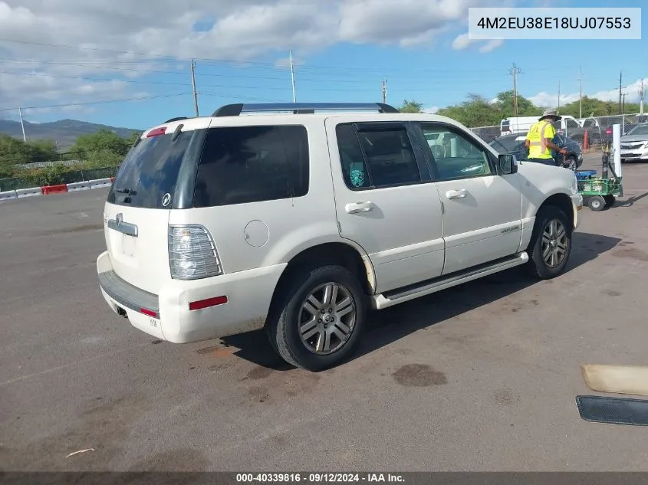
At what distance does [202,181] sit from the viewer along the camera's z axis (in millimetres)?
3424

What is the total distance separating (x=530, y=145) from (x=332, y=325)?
708cm

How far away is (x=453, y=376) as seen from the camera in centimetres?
380

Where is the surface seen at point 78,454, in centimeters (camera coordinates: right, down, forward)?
(-142, 123, 310)

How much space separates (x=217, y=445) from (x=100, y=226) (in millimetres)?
10254

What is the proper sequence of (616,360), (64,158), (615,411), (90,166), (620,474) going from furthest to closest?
(64,158) > (90,166) > (616,360) > (615,411) > (620,474)

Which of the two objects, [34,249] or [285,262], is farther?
[34,249]

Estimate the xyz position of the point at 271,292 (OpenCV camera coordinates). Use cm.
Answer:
(-36, 34, 364)

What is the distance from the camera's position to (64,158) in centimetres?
4869

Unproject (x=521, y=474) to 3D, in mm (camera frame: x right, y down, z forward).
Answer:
(1006, 1186, 2723)

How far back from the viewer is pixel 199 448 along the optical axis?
3.10 metres

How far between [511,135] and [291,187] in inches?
664

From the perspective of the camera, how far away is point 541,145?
30.7 feet

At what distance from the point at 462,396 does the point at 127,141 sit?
54.6 meters

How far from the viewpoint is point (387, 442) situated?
305 centimetres

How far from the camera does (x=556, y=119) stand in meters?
9.51

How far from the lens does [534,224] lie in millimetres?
5582

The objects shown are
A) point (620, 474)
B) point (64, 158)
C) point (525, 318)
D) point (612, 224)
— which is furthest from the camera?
point (64, 158)

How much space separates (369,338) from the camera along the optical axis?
461 cm

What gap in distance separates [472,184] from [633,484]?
284cm

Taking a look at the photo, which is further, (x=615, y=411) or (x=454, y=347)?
(x=454, y=347)

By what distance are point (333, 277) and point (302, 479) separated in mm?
1518

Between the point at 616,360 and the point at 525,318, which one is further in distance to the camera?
the point at 525,318
